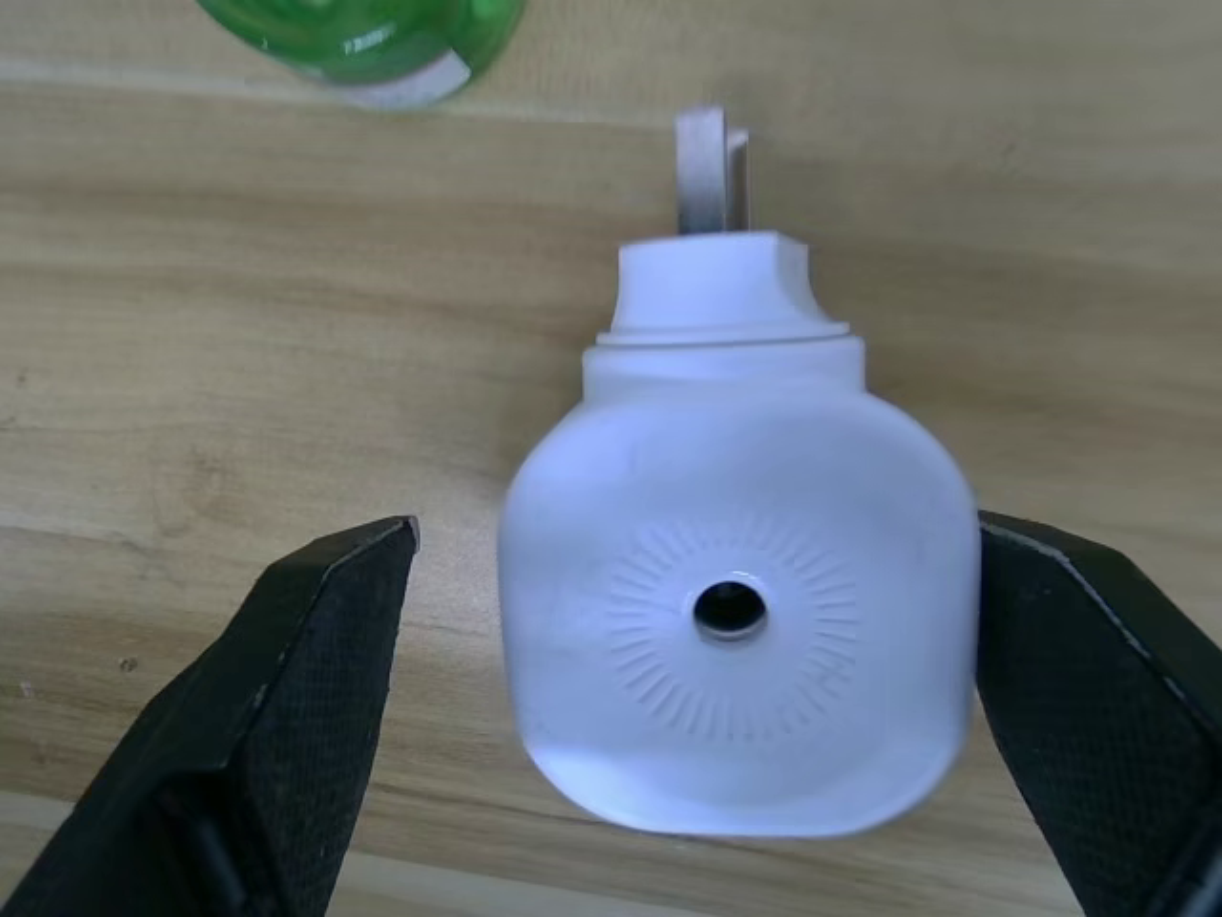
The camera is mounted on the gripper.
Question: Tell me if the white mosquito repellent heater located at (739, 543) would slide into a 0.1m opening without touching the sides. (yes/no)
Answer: yes

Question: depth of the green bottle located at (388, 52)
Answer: approximately 0.091m

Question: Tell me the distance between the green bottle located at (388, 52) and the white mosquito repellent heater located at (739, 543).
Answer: approximately 0.074m

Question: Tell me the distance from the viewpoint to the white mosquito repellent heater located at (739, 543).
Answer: approximately 0.080m

